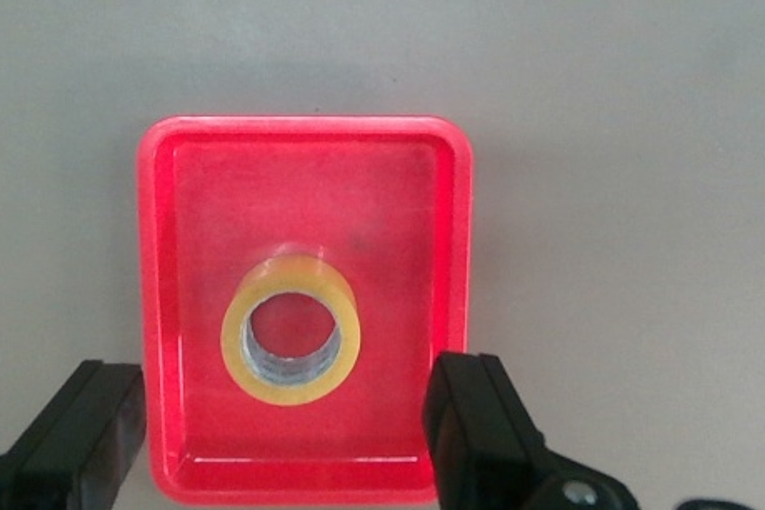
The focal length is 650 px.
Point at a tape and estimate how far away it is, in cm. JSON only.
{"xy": [272, 379], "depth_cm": 52.0}
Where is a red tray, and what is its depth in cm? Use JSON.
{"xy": [257, 205], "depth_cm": 54.2}
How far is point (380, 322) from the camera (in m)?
0.56
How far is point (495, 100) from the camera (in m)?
0.53
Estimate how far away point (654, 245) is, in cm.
54.9
